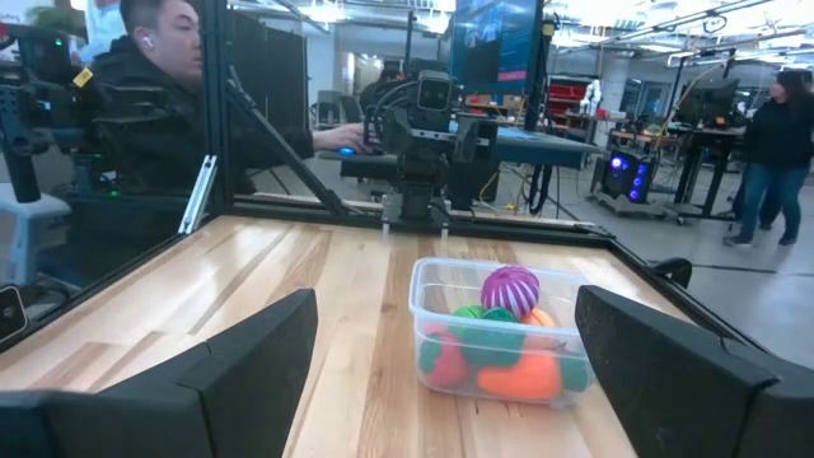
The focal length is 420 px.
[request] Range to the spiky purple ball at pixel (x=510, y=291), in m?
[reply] Approx. 0.371m
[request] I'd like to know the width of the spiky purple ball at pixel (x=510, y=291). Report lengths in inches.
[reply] Approx. 1.9in
